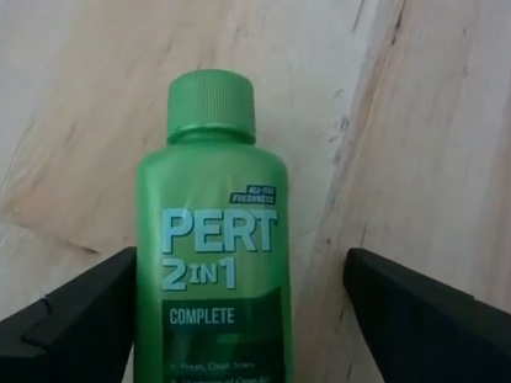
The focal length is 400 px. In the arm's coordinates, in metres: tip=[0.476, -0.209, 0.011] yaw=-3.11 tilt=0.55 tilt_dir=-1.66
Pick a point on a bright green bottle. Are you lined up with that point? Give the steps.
Bright green bottle: at (213, 365)
Spot straight below the gripper: (247, 265)
Error right in the image ≈ -0.012 m
Error up in the image ≈ -0.020 m
Image right, in the arm's axes = (cos(yaw), sin(yaw)) = (cos(-3.11), sin(-3.11)) = (-1.000, -0.032)
Image up, in the arm's axes = (-sin(yaw), cos(yaw)) = (0.032, -1.000)
Move = error right × image right + error up × image up = -0.012 × (-1.000, -0.032) + (-0.020) × (0.032, -1.000) = (0.011, 0.020) m
Goal = tip + move = (0.476, -0.209) + (0.011, 0.020) = (0.487, -0.189) m
Distance to move = √(0.011² + 0.020²) = 0.023 m
Lined up (within 0.02 m)? 0.023 ≥ 0.02, so no
